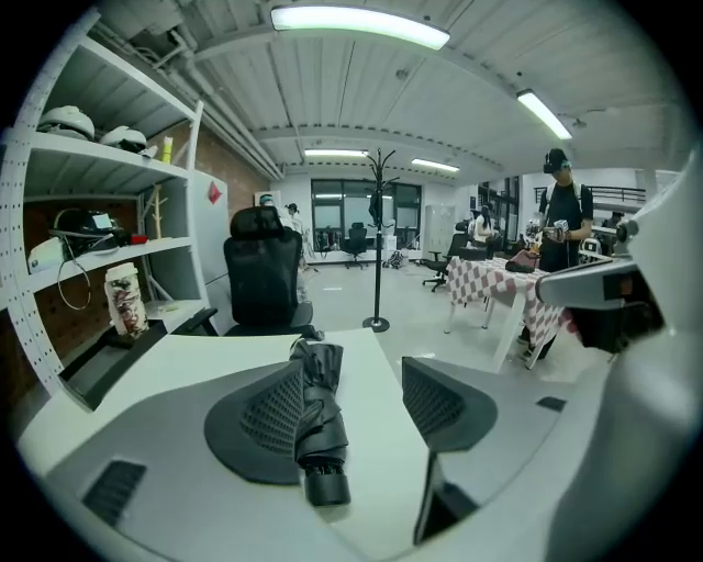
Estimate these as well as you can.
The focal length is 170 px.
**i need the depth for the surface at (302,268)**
12.9 feet

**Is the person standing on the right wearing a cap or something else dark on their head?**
Yes, they are.

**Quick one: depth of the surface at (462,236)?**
8.3 feet

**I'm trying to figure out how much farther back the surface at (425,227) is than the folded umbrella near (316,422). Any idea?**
15.2 feet

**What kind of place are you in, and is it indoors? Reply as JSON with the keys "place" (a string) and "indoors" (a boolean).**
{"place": "workshop or office", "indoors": true}

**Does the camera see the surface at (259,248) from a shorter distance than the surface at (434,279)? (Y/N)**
Y

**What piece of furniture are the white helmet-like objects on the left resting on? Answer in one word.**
Shelf

